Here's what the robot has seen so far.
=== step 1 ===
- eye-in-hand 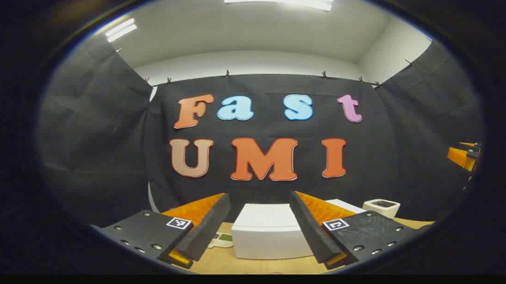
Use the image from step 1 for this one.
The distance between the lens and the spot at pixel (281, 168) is 27.0 inches.
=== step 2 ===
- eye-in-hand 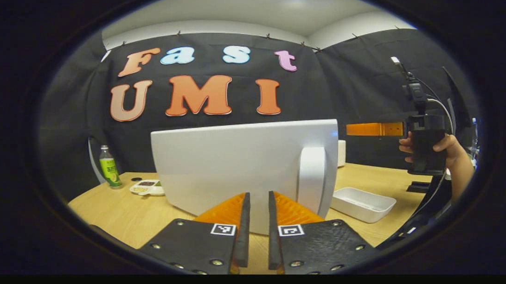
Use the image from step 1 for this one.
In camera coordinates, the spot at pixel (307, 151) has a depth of 27.1 inches.
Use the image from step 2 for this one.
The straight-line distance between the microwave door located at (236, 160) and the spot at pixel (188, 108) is 25.2 inches.
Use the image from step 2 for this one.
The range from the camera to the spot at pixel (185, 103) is 27.0 inches.
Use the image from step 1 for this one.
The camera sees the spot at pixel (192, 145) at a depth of 28.9 inches.
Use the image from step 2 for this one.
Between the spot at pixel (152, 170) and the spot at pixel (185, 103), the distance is 18.0 inches.
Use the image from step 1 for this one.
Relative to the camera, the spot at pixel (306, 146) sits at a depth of 27.2 inches.
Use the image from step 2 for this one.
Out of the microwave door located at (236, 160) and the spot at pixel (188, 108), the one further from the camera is the spot at pixel (188, 108).
